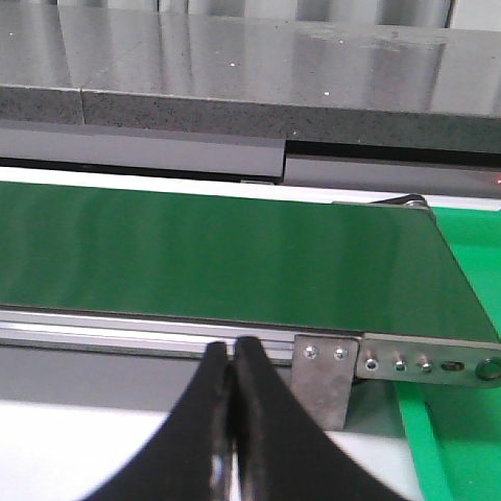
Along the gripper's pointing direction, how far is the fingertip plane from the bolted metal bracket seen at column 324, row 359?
0.137 meters

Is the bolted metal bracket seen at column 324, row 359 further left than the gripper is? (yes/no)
no

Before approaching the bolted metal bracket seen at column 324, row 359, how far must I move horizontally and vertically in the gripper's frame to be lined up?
0.046 meters to the right, 0.086 meters down

